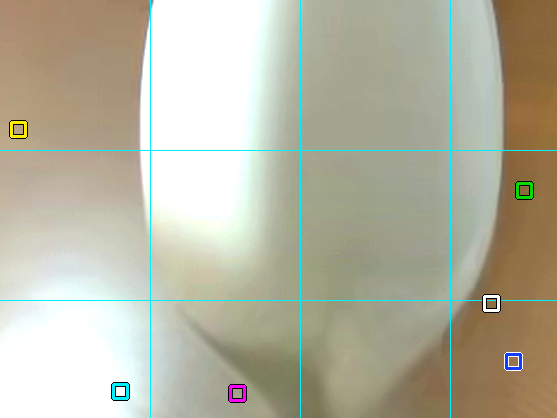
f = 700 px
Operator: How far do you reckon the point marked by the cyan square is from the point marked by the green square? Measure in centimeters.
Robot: approx 16.7 centimetres
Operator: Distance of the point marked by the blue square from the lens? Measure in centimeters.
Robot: 26.2 centimetres, roughly.
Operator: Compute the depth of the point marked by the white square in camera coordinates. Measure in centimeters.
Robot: Maybe 25.9 centimetres.
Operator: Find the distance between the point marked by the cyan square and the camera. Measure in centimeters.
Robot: Close to 25.4 centimetres.
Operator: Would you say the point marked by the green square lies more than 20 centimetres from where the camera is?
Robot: Yep
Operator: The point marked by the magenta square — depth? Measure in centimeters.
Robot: Its depth is about 25.7 centimetres.
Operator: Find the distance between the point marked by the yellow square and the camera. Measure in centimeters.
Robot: That's 24.1 centimetres.
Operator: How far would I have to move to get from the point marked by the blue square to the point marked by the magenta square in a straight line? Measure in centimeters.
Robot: Straight line: 10.7 centimetres.
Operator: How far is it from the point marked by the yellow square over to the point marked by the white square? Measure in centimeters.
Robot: Close to 18.1 centimetres.
